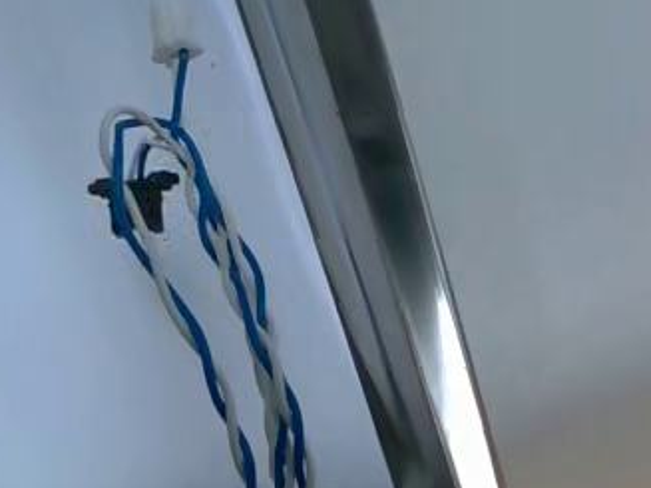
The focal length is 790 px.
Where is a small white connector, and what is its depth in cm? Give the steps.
Pixel: (176, 28)
Endpoints: (174, 2), (178, 57)
Size in pixels = √((178 − 174)² + (57 − 2)²) = 55 px
Real size ≈ 1.2 cm
Distance = focal length × real size ÷ size in pixels = 790 × 1.2 ÷ 55 = 17.2 cm
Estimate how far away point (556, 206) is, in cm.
19.4
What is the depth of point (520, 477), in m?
0.216
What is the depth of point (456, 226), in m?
0.193
